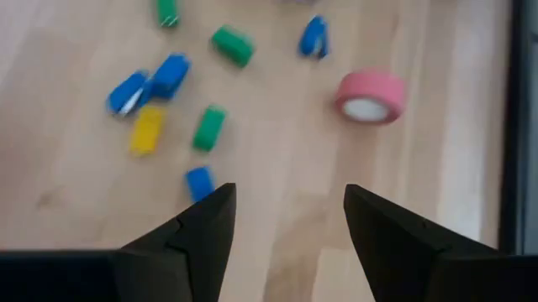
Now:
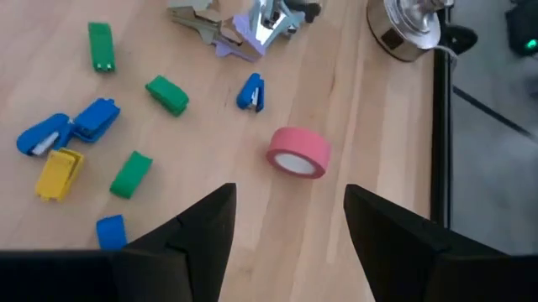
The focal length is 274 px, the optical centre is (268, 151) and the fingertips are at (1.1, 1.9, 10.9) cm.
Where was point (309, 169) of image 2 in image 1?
[382, 114]
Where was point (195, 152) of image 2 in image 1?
[264, 104]
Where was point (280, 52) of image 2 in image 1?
out of view
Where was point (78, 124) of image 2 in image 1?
[158, 80]
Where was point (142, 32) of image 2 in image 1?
out of view
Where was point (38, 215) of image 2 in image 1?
[134, 169]
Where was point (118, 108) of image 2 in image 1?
[190, 62]
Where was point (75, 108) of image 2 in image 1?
[150, 66]
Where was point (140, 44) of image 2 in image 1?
out of view
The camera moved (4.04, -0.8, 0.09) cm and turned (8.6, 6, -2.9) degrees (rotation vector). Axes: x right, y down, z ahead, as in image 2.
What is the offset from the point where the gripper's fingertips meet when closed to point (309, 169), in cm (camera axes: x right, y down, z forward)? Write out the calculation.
Match in image 1: (382, 114)
Lens distortion: small
Corrected for the turn = (382, 114) rotated by (-8.6, -6, 2.9) degrees = (350, 161)
Disparity in x = 350 − 309 = 41 px
Pixels from centre = 350 − 268 = 82 px
Depth = (focal length × move right − pixels from centre × move ahead) ÷ disparity = (274 × 4.04 − 82 × 0.09) ÷ 41 = (1106.96 − 7.38) ÷ 41 = 1099.58 ÷ 41 = 26.8 cm
Right of the camera = (x − centre x) × depth ÷ focal length = (309 − 268) × 26.8 ÷ 274 = 4.0 cm
Down from the camera = (y − centre y) × depth ÷ focal length = (169 − 151) × 26.8 ÷ 274 = 1.8 cm
From the fingertips = (right, down, depth) − fingertips = (4.0, 1.8, 26.8) − (1.1, 1.9, 10.9) = (2.9, -0.1, 15.9) cm
If I closed now, would that point be between the fingertips? no
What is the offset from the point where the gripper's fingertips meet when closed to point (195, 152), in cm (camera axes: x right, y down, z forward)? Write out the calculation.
Match in image 1: (264, 104)
Lens distortion: small
Corrected for the turn = (264, 104) rotated by (-8.6, -6, 2.9) degrees = (237, 145)
Disparity in x = 237 − 195 = 42 px
Pixels from centre = 237 − 268 = -31 px
Depth = (focal length × move right − pixels from centre × move ahead) ÷ disparity = (274 × 4.04 − (-31) × 0.09) ÷ 42 = (1106.96 − (-2.79)) ÷ 42 = 1109.75 ÷ 42 = 26.4 cm
Right of the camera = (x − centre x) × depth ÷ focal length = (195 − 268) × 26.4 ÷ 274 = -7.0 cm
Down from the camera = (y − centre y) × depth ÷ focal length = (152 − 151) × 26.4 ÷ 274 = 0.1 cm
From the fingertips = (right, down, depth) − fingertips = (-7.0, 0.1, 26.4) − (1.1, 1.9, 10.9) = (-8.1, -1.8, 15.5) cm
If I closed now, would that point be between the fingertips? no
